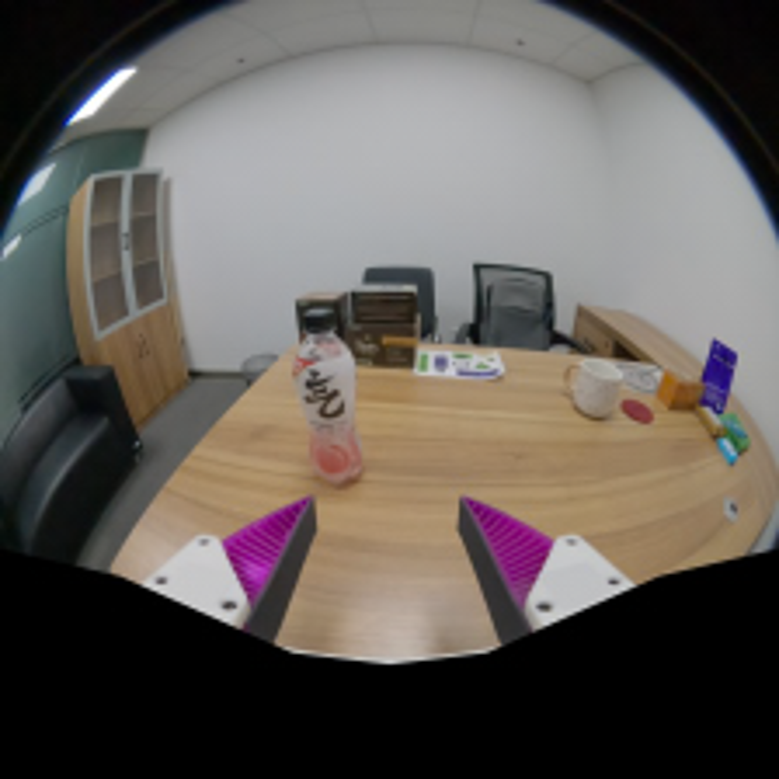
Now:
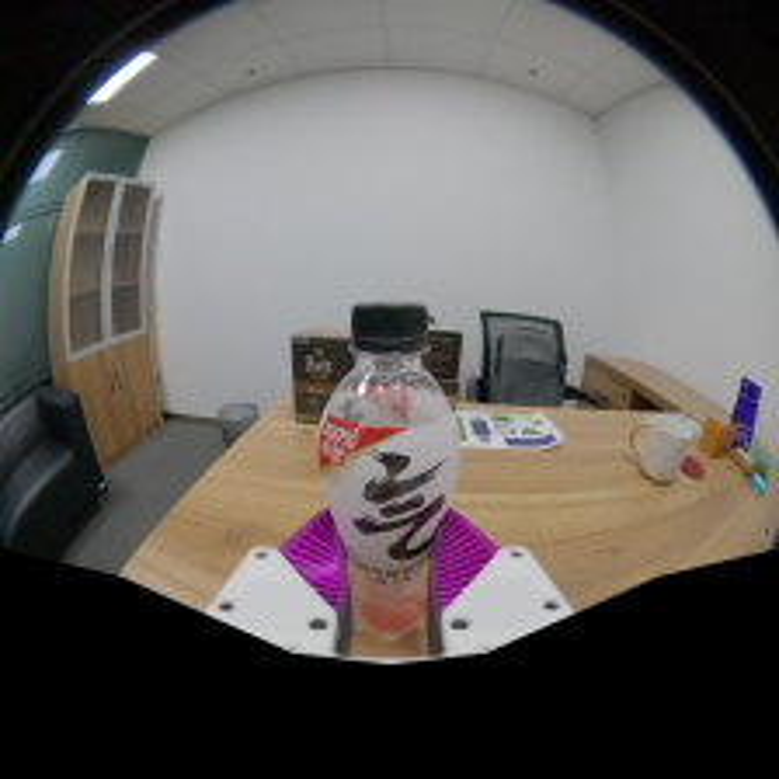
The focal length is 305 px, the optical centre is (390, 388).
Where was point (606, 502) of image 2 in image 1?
[525, 422]
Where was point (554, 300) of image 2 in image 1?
[550, 252]
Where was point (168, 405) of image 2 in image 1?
[194, 364]
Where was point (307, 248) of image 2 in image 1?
[314, 212]
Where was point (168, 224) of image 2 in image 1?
[180, 202]
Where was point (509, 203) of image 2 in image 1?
[503, 162]
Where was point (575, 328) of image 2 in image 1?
[571, 279]
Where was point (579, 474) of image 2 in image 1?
[510, 400]
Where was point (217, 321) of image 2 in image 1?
[235, 283]
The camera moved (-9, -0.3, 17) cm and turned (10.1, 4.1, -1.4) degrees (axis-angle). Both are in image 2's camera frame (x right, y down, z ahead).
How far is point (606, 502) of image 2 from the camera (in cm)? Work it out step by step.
Match in image 1: (525, 422)
Lens distortion: too large to triangulate
Depth by eye ≈ 29.5 cm
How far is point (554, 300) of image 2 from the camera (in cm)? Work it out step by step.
Match in image 1: (550, 252)
Lens distortion: too large to triangulate
Depth by eye ≈ 154.8 cm
